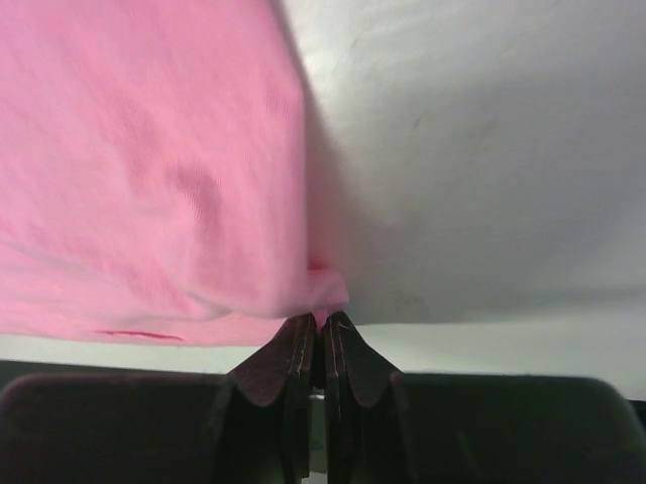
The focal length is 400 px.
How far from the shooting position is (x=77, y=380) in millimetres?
31

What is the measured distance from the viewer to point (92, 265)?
0.162m

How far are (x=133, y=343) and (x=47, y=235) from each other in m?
0.082

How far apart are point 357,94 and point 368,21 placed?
0.014 metres

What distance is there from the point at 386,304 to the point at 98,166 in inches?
3.98

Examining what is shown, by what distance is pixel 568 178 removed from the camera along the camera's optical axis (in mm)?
88

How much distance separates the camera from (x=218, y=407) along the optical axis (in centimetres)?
3.0

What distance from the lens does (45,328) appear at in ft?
0.728

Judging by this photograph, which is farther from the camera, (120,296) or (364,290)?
(120,296)

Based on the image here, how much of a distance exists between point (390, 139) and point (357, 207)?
0.072 ft

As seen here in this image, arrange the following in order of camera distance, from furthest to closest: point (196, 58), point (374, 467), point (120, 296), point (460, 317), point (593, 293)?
point (120, 296) > point (460, 317) > point (593, 293) > point (196, 58) > point (374, 467)

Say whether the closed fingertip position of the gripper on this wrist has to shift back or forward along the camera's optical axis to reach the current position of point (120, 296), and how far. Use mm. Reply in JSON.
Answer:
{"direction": "forward", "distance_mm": 22}

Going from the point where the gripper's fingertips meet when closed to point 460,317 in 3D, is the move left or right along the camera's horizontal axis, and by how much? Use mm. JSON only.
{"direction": "right", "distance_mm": 49}

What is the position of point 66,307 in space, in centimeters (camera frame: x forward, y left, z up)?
(19.5, 12.7, -3.3)

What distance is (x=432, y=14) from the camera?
7.2cm

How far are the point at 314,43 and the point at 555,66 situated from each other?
0.151 feet

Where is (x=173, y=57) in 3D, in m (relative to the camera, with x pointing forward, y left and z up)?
(0.087, 0.033, 0.040)

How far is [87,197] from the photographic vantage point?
13.1 centimetres

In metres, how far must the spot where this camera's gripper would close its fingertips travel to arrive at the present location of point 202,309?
0.047

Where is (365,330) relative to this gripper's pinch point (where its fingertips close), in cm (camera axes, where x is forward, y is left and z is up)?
(0.1, -2.0, -1.5)

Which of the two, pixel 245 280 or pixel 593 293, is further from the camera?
pixel 245 280

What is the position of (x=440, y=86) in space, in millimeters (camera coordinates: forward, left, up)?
(80, -24, 31)

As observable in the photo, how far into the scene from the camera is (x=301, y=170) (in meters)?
0.099

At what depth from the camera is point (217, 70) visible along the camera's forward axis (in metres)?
0.086

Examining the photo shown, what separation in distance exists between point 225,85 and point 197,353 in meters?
0.155

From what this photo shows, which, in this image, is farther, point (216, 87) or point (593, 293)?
point (593, 293)

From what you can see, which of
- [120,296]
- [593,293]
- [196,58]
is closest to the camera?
[196,58]
